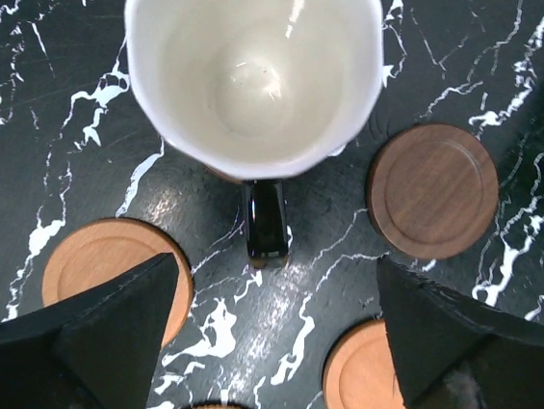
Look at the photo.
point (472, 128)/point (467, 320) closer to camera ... point (467, 320)
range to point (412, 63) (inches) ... 10
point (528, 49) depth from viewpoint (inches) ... 10
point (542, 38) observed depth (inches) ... 10
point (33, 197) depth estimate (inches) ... 9
